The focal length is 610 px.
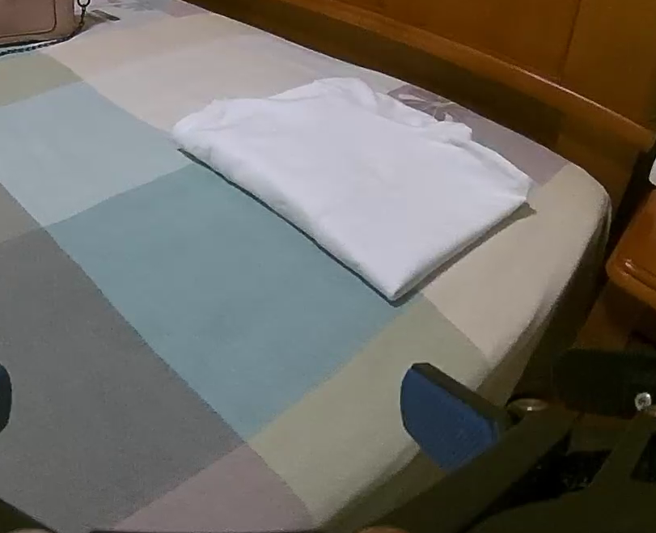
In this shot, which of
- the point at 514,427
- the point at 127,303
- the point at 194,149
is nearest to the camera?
the point at 514,427

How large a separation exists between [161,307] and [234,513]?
158 mm

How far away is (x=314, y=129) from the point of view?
54.6 cm

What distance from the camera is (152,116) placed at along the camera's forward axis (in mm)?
611

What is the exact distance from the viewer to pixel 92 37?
775 millimetres

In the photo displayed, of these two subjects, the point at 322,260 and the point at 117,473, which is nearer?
the point at 117,473

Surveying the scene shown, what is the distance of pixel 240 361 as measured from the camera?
0.377 metres

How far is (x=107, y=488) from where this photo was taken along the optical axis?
11.50 inches

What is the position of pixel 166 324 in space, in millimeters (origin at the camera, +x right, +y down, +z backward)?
(-106, 39, -389)

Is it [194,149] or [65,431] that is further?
[194,149]

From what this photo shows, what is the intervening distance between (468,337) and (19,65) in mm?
634

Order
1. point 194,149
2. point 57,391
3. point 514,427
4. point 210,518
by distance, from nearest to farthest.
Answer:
point 514,427
point 210,518
point 57,391
point 194,149

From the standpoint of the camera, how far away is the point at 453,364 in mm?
407

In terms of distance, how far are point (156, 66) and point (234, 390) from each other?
1.675ft

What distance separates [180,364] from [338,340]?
0.106 metres

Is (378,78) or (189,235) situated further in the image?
(378,78)

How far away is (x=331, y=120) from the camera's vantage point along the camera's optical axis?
1.835ft

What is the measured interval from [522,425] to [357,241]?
35.2cm

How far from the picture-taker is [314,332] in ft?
1.329

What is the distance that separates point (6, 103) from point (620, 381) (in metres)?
0.658

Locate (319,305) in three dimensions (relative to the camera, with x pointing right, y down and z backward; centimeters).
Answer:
(-0.6, 2.7, -42.5)

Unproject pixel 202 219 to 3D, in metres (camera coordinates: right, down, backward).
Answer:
(-0.101, -0.038, -0.480)

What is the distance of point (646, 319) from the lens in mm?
492
